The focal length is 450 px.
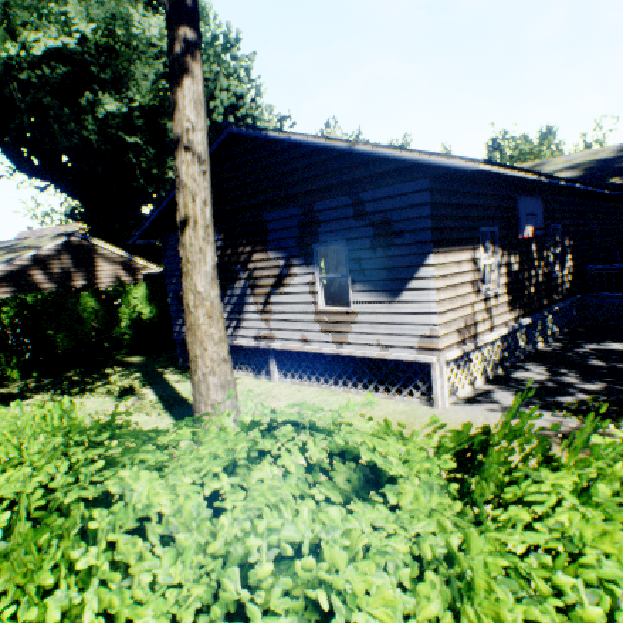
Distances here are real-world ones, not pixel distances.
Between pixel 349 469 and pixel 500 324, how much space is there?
9.56 meters

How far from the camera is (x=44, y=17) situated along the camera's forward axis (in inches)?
892

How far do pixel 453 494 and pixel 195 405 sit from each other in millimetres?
6614

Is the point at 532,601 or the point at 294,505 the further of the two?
the point at 294,505

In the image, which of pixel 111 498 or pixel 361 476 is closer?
pixel 361 476

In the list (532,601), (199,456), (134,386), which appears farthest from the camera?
(134,386)

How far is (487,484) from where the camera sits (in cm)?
212

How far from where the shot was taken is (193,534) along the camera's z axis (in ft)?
5.38

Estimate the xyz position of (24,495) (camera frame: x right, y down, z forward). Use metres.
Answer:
(-1.25, 0.81, 2.02)

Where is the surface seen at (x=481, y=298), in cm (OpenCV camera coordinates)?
(387, -29, 1015)

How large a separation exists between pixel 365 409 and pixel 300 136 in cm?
591

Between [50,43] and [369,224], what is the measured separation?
780 inches

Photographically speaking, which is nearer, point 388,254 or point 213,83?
point 388,254

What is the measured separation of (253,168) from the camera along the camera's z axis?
1179 centimetres

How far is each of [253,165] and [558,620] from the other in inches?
459

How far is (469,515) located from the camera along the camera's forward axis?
2.06 metres

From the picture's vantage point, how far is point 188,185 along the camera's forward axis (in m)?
7.90

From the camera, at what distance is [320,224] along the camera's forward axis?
412 inches

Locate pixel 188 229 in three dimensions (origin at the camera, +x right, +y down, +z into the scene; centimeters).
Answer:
(-212, -142, 794)

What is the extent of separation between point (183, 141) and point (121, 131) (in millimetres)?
19332

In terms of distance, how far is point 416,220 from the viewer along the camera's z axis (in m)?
8.73

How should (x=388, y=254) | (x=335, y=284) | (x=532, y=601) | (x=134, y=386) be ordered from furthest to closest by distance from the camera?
(x=335, y=284) → (x=134, y=386) → (x=388, y=254) → (x=532, y=601)

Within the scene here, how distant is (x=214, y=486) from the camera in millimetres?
2175
